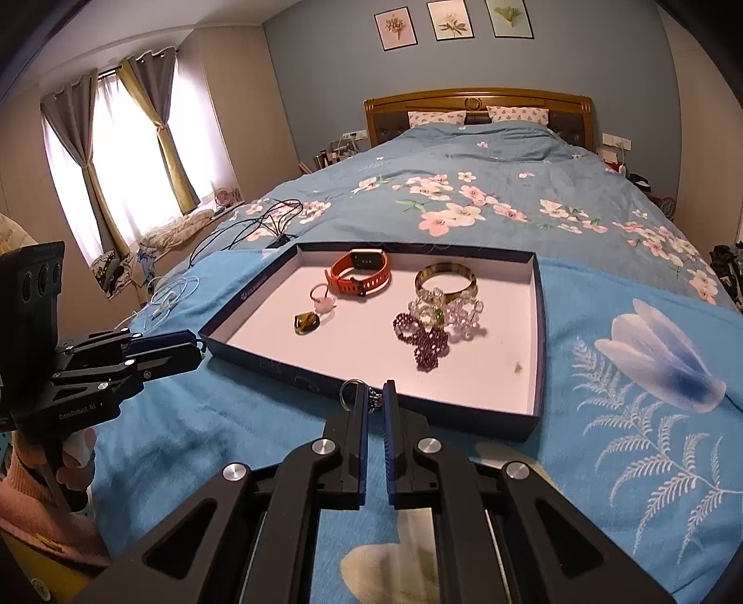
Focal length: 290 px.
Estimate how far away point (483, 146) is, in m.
1.314
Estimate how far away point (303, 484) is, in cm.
6.3
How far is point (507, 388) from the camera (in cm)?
18.0
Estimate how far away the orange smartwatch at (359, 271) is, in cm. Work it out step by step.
Physical size ≈ 7.2 cm
Opposite edges: (330, 288), (387, 256)
Size in the image = √((387 − 330)² + (288 − 256)²) = 65 px
Depth = focal length × physical size / size in the image = 290 × 7.2 / 65 = 32.1 cm
